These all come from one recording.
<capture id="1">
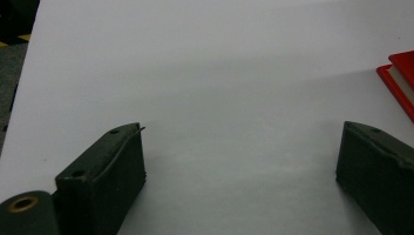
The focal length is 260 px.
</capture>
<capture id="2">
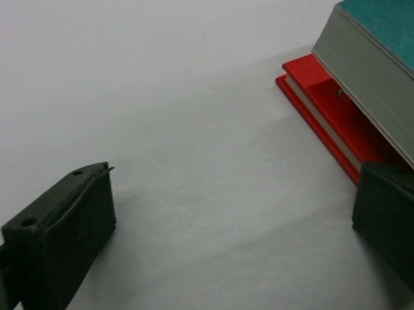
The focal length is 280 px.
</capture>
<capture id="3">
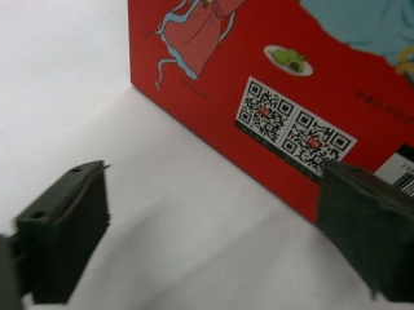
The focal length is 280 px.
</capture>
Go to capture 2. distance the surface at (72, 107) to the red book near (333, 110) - 110 mm.
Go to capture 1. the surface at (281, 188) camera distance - 99 mm.
